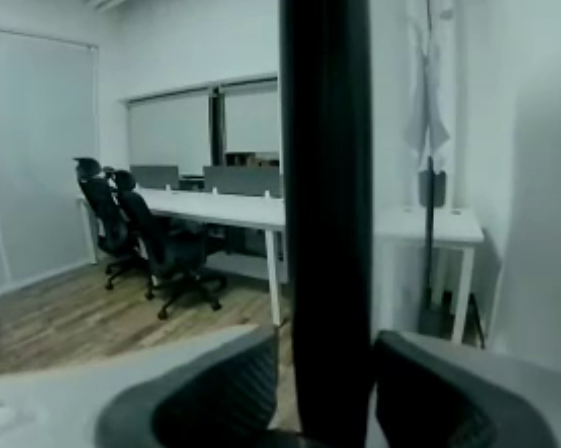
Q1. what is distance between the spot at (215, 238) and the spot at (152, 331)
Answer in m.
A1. Best guess: 0.890 metres.

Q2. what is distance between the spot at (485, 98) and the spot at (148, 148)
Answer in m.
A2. Best guess: 3.502 metres.

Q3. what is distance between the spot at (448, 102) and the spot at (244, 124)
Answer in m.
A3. Best guess: 1.849 metres.

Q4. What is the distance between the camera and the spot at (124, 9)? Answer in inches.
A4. Estimated at 121.9 inches.

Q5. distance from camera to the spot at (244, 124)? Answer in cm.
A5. About 285.5 centimetres from the camera.

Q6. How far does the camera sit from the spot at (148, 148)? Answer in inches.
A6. Close to 138.1 inches.

